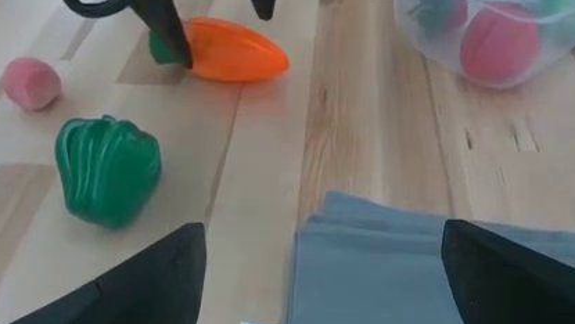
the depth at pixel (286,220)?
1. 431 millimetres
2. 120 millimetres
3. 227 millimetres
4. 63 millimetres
3
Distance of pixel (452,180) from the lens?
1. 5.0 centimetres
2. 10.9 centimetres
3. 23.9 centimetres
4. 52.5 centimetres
3
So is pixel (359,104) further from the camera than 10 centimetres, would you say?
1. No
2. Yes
2
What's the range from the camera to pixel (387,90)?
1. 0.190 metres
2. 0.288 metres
2
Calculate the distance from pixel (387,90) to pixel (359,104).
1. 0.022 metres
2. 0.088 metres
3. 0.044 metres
1
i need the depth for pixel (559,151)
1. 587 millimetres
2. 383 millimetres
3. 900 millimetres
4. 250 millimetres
4
